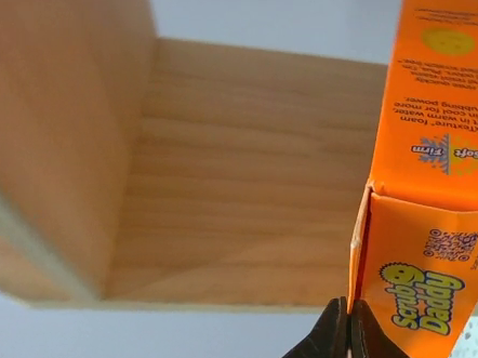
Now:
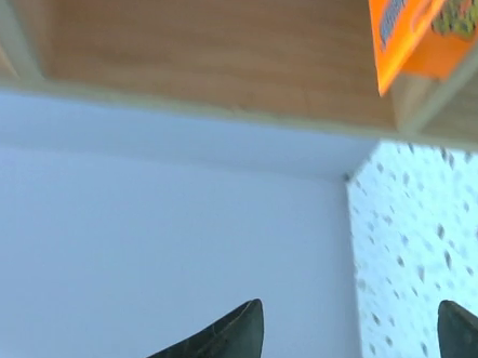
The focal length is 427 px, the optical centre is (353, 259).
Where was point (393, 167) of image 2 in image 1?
hidden
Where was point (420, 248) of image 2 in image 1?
out of view
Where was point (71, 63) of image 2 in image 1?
[125, 278]
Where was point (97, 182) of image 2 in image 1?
hidden
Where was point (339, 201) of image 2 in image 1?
hidden
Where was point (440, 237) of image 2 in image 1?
out of view
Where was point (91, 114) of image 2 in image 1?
hidden
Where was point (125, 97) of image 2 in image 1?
[175, 306]
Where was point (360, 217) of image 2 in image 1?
hidden
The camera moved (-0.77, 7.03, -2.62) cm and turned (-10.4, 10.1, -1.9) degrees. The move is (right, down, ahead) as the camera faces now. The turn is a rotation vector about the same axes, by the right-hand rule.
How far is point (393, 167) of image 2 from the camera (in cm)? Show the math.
In image 1: hidden, so can't triangulate
Estimated depth ≈ 77.1 cm
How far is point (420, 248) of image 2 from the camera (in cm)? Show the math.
In image 1: out of view, so can't triangulate
Estimated depth ≈ 67.4 cm
